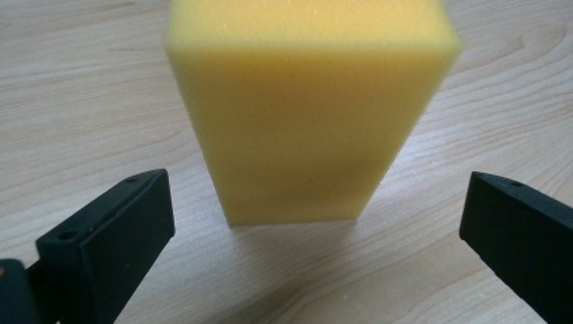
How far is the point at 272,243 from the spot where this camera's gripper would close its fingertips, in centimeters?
5.3

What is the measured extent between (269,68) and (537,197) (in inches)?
2.84

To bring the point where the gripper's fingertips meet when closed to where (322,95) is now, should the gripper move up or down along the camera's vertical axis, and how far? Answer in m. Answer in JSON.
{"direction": "up", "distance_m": 0.025}

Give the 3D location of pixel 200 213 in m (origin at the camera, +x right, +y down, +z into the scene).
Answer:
(-0.046, 0.028, 0.157)

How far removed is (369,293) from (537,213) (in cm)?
9.2

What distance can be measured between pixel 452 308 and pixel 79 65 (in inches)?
10.91

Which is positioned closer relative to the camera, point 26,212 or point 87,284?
point 87,284

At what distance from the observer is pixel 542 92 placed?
0.718 ft

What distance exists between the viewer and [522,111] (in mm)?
208

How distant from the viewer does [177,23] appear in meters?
0.066

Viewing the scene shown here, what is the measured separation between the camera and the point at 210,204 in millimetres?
160

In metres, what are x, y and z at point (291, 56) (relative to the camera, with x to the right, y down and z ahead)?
(0.001, -0.024, 0.067)

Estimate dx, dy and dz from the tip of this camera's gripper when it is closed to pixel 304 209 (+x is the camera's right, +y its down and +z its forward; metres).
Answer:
(-0.001, 0.016, 0.029)

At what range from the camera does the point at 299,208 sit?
0.459ft

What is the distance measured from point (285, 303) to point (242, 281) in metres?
0.023

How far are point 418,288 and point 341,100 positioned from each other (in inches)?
4.40

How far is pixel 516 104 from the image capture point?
0.211m

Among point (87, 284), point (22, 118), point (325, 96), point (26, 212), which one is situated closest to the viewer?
point (87, 284)

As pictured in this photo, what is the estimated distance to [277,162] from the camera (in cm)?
10.5

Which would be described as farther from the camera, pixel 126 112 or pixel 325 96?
pixel 126 112

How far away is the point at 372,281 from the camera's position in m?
0.143

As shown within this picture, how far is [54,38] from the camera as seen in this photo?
0.223 m

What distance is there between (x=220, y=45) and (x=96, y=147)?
15.0cm

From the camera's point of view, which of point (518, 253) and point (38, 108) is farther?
point (38, 108)

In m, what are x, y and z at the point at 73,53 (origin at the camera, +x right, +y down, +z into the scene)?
(-0.158, -0.081, 0.216)

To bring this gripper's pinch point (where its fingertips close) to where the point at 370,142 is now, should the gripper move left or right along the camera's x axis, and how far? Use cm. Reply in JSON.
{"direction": "right", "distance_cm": 1.8}

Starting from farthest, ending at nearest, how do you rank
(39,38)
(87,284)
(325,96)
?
(39,38) → (325,96) → (87,284)
